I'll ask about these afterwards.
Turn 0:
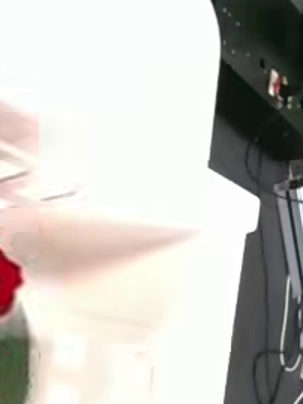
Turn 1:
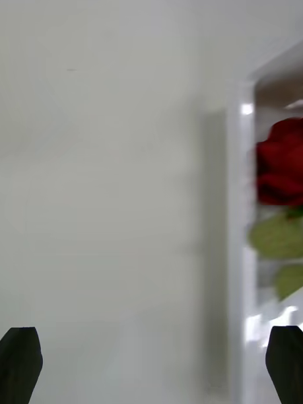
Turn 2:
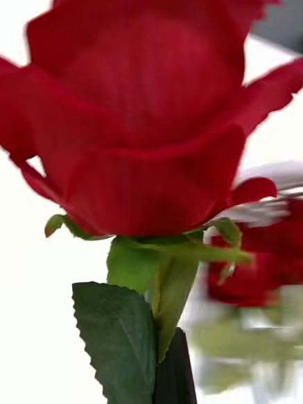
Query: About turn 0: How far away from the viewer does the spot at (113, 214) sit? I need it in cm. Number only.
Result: 25.8
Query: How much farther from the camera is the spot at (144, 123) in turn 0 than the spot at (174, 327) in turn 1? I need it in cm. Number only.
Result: 14.8
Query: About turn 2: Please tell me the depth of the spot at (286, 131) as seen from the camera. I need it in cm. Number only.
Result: 34.9
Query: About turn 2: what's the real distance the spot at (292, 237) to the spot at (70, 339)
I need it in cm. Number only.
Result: 20.0
